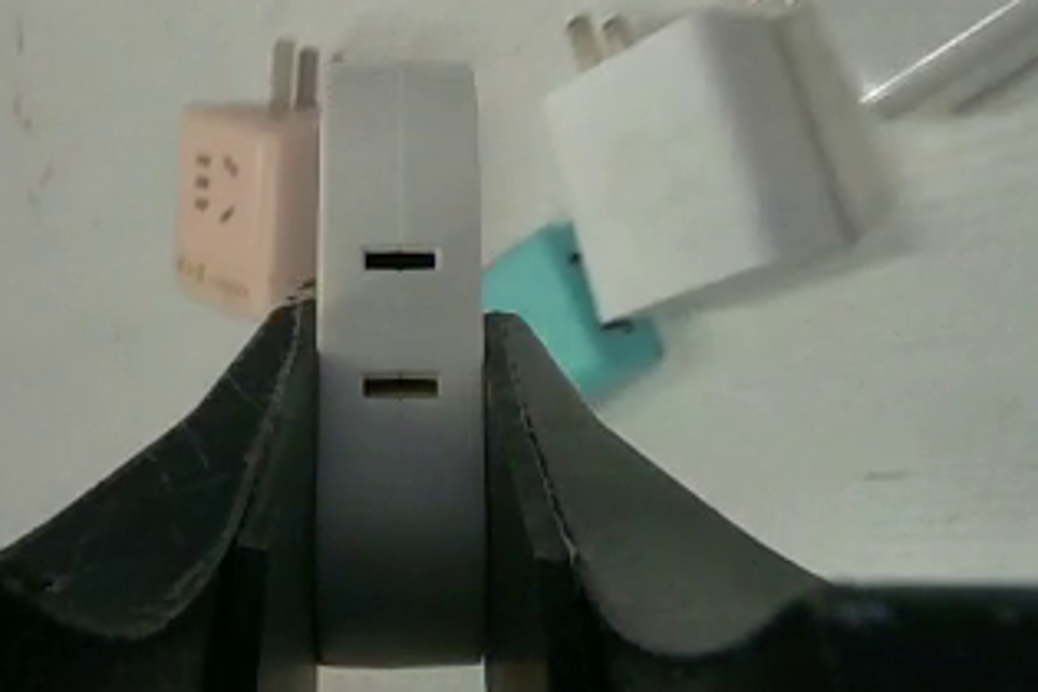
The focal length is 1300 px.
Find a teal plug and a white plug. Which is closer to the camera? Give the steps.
Teal plug: at (538, 281), depth ≈ 31.7 cm
White plug: at (693, 163), depth ≈ 27.4 cm
Compare the depths: 27.4 < 31.7
Closer: white plug
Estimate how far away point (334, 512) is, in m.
0.09
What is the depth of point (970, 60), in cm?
23.7
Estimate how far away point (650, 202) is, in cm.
28.3
